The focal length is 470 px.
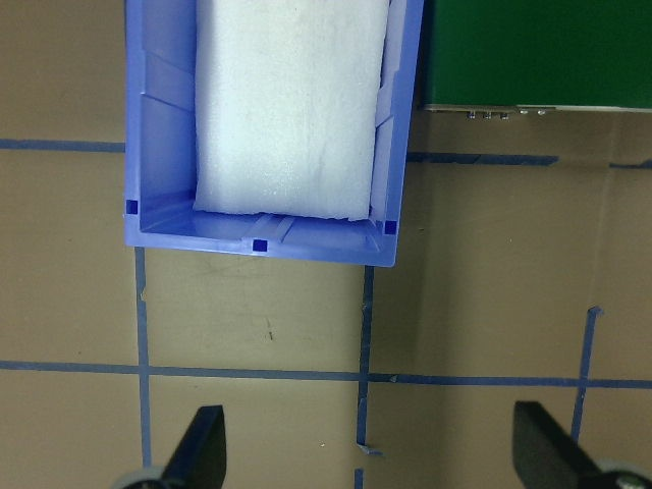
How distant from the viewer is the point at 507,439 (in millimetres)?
536

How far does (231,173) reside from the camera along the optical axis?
1.461 feet

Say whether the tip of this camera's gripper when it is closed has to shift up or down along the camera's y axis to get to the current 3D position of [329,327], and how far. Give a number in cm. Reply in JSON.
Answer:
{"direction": "down", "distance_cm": 3.0}

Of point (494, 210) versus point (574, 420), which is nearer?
point (494, 210)

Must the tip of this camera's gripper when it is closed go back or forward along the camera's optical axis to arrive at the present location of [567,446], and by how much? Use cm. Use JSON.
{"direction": "back", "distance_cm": 4.4}

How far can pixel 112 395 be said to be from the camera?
20.70 inches

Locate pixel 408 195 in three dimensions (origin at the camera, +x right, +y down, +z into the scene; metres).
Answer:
(0.081, -0.053, 0.485)

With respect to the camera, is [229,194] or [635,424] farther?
[635,424]

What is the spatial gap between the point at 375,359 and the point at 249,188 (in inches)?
9.02

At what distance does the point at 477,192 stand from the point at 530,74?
0.420ft

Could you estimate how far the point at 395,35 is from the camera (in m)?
0.383

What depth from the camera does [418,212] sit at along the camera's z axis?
0.488 m

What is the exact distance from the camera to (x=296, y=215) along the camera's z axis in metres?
0.453

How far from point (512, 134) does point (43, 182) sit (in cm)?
47.9

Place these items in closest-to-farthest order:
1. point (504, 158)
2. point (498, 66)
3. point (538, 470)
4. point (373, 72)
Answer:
point (538, 470), point (498, 66), point (373, 72), point (504, 158)

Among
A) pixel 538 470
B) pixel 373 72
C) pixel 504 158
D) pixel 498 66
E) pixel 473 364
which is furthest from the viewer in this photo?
pixel 473 364

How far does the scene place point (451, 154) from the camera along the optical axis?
0.477 m

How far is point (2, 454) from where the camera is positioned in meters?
0.539

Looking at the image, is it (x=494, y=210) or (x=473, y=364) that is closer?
(x=494, y=210)

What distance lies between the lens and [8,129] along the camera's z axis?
47.3 cm

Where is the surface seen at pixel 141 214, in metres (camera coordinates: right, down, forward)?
(-0.139, -0.024, 0.349)

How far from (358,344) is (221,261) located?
0.172 m

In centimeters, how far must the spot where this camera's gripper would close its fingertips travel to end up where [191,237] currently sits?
23.0

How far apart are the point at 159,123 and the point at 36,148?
0.196 metres

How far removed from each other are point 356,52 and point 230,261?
0.789ft

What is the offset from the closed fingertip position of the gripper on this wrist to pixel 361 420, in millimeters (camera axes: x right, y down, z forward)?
(24, 138, 371)

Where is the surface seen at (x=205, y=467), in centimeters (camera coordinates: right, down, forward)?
(-3.2, 5.8, 12.4)
